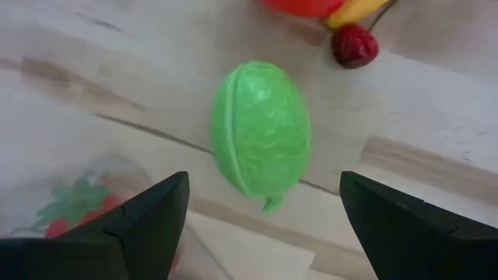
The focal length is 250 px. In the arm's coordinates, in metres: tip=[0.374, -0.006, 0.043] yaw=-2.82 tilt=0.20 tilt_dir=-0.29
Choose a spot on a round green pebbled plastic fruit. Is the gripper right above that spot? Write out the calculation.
Round green pebbled plastic fruit: pixel (260, 124)
Spot straight below the gripper: (273, 174)
Error right in the picture ≈ -0.006 m
Error up in the picture ≈ 0.023 m
Picture right, in the arm's axes = (cos(yaw), sin(yaw)) = (cos(-2.82), sin(-2.82)) = (-0.949, -0.316)
Picture up, in the arm's axes = (-sin(yaw), cos(yaw)) = (0.316, -0.949)
Move = error right * picture right + error up * picture up = -0.006 * (-0.949, -0.316) + 0.023 * (0.316, -0.949) = (0.013, -0.020) m
Goal = tip + move = (0.374, -0.006) + (0.013, -0.020) = (0.387, -0.026) m
Distance to move = sqrt(0.013^2 + (-0.020)^2) = 0.024 m
Lined up (within 0.02 m)? 0.024 >= 0.02, so no
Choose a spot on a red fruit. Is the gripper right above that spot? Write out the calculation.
Red fruit: pixel (355, 46)
Spot straight below the gripper: (273, 174)
Error right in the picture ≈ 0.036 m
Error up in the picture ≈ 0.058 m
Picture right, in the arm's axes = (cos(yaw), sin(yaw)) = (cos(-2.82), sin(-2.82)) = (-0.949, -0.316)
Picture up, in the arm's axes = (-sin(yaw), cos(yaw)) = (0.316, -0.949)
Move = error right * picture right + error up * picture up = 0.036 * (-0.949, -0.316) + 0.058 * (0.316, -0.949) = (-0.016, -0.066) m
Goal = tip + move = (0.374, -0.006) + (-0.016, -0.066) = (0.358, -0.072) m
Distance to move = sqrt((-0.016)^2 + (-0.066)^2) = 0.068 m
Lined up (within 0.02 m)? 0.068 >= 0.02, so no
